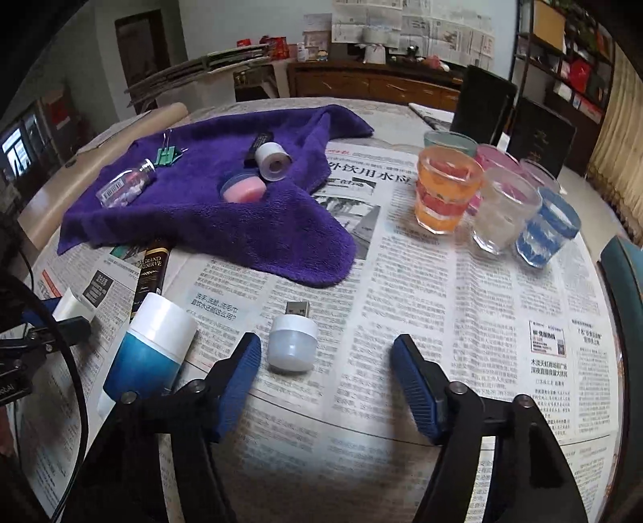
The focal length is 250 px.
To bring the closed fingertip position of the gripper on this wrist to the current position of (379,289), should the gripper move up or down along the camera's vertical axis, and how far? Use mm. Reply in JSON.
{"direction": "up", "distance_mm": 28}

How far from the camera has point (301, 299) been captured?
0.141 metres

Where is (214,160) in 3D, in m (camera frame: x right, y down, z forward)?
(-0.132, -0.135, 0.249)

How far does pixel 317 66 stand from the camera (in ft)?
4.800

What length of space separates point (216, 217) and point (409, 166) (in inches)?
7.64

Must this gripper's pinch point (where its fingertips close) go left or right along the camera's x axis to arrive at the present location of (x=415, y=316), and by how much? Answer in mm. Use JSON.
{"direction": "right", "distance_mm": 49}

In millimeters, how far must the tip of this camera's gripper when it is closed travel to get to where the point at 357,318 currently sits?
20

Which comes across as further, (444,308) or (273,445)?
(444,308)

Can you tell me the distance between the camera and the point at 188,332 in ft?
0.366

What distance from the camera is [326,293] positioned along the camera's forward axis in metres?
0.143

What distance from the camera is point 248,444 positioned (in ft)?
0.308

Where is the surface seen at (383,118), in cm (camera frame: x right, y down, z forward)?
(9.1, -25.1, 33.2)

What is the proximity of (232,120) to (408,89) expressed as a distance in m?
1.812

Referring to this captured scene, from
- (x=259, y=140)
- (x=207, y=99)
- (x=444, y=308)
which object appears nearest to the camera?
(x=444, y=308)

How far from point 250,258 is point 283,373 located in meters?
0.074

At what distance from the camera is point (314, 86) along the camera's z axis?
1591 mm

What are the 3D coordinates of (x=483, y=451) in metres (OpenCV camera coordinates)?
(0.079, 0.089, 0.082)

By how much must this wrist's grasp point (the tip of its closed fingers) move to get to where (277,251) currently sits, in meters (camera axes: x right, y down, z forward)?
(-0.031, -0.051, 0.019)

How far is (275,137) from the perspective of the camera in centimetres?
26.5

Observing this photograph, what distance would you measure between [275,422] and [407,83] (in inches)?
81.70

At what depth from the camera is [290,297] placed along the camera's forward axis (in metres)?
0.143

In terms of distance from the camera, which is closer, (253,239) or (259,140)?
(253,239)

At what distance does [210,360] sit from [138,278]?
0.102 metres

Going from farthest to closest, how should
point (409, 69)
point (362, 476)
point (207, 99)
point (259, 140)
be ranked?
point (409, 69) → point (207, 99) → point (259, 140) → point (362, 476)

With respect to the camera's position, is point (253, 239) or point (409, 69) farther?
point (409, 69)

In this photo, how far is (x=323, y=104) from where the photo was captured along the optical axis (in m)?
0.385

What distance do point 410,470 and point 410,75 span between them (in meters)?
2.107
